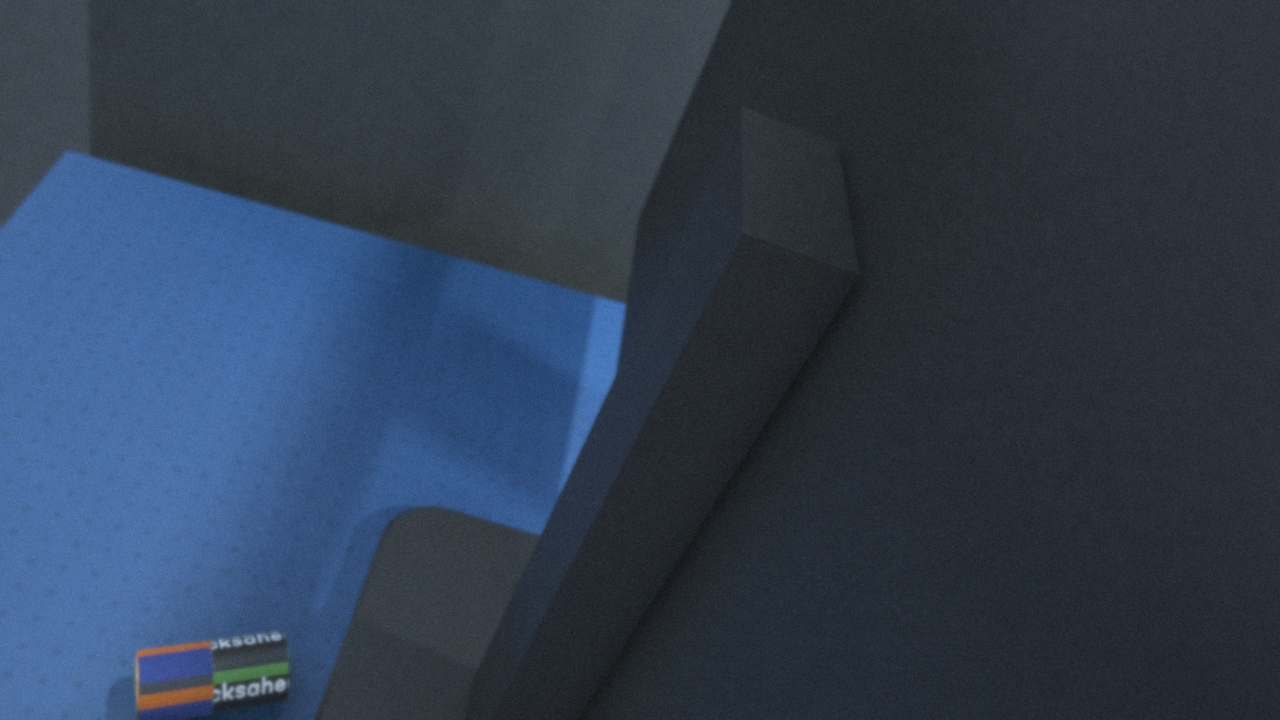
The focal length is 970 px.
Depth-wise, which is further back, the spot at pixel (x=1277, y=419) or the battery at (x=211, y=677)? The battery at (x=211, y=677)
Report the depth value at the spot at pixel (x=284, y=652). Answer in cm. Around 36.1 cm
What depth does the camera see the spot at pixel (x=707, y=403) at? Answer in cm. Around 21.5 cm
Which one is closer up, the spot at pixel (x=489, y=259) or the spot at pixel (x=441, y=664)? The spot at pixel (x=441, y=664)
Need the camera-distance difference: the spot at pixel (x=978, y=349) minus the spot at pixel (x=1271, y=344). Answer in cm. Around 5.1 cm
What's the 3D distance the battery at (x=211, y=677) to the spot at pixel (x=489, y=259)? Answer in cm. Around 38.4 cm
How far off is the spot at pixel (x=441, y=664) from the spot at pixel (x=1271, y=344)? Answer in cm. Around 36.0 cm
